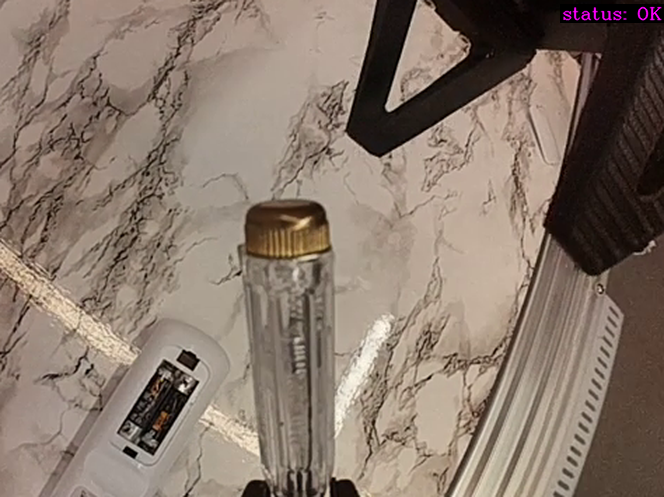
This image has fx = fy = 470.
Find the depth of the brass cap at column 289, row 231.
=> ~73 mm
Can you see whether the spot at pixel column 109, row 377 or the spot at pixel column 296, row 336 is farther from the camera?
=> The spot at pixel column 109, row 377
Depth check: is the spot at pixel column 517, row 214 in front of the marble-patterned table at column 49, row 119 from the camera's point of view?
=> No
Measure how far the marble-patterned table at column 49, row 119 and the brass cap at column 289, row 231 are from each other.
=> ~253 mm
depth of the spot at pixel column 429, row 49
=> ~396 mm
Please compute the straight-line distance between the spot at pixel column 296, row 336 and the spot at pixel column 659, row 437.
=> ~510 mm
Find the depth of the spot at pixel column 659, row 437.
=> ~395 mm
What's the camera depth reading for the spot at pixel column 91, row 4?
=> ~279 mm
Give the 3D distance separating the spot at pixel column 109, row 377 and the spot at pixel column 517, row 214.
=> ~329 mm
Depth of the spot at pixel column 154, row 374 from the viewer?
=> ~218 mm
